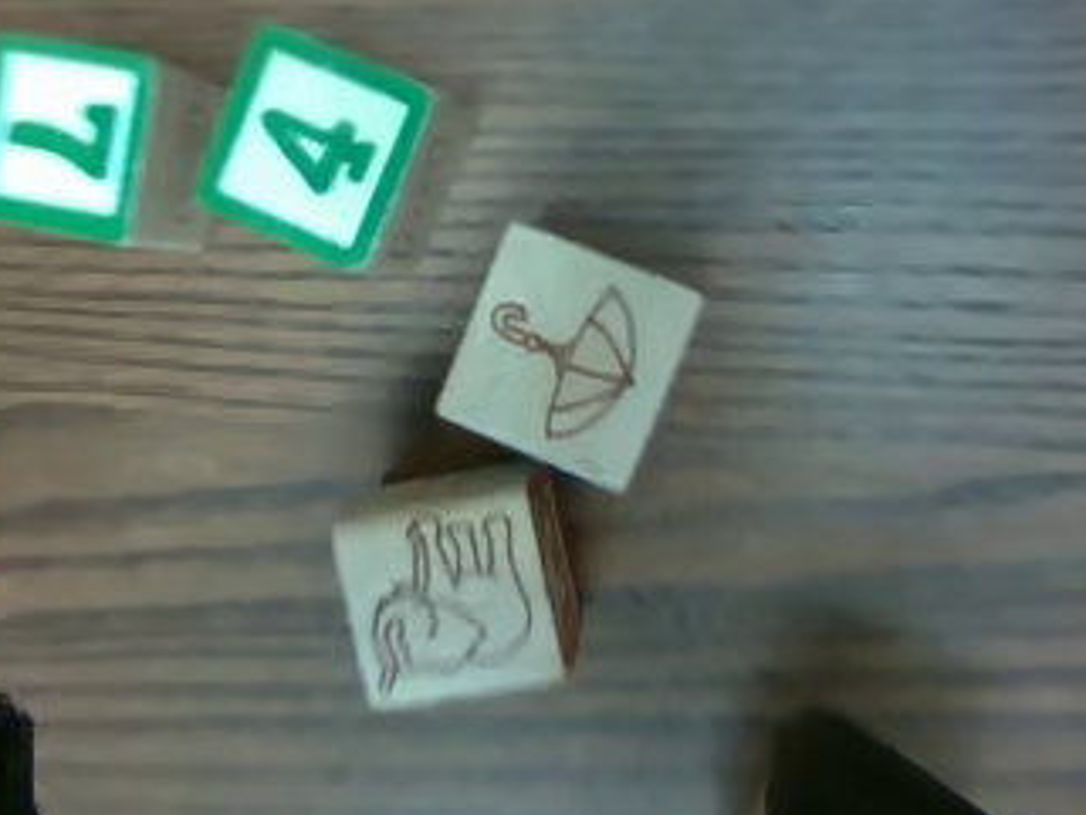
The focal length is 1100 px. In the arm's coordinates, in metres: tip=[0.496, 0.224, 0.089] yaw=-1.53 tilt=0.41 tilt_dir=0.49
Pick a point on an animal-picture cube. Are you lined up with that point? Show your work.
Animal-picture cube: at (458, 603)
Going straight down, the gripper lands at: (514, 573)
Offset right in the image ≈ -0.009 m
Offset up in the image ≈ -0.006 m
Image right, in the arm's axes = (cos(yaw), sin(yaw)) = (cos(-1.53), sin(-1.53)) = (0.041, -0.999)
Image up, in the arm's axes = (-sin(yaw), cos(yaw)) = (0.999, 0.041)
Move = offset right * image right + offset up * image up = -0.009 * (0.041, -0.999) + (-0.006) * (0.999, 0.041) = (-0.006, 0.009) m
New position = tip + move = (0.496, 0.224) + (-0.006, 0.009) = (0.490, 0.233) m
Distance to move = sqrt((-0.006)^2 + 0.009^2) = 0.011 m
Lined up (within 0.02 m)? 0.011 < 0.02, so yes
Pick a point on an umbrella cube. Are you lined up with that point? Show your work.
Umbrella cube: at (573, 353)
Going straight down, the gripper lands at: (514, 573)
Offset right in the image ≈ 0.007 m
Offset up in the image ≈ 0.032 m
Image right, in the arm's axes = (cos(yaw), sin(yaw)) = (cos(-1.53), sin(-1.53)) = (0.041, -0.999)
Image up, in the arm's axes = (-sin(yaw), cos(yaw)) = (0.999, 0.041)
Move = offset right * image right + offset up * image up = 0.007 * (0.041, -0.999) + 0.032 * (0.999, 0.041) = (0.032, -0.006) m
New position = tip + move = (0.496, 0.224) + (0.032, -0.006) = (0.528, 0.218) m
Distance to move = sqrt(0.032^2 + (-0.006)^2) = 0.033 m
Lined up (within 0.02 m)? 0.033 >= 0.02, so no
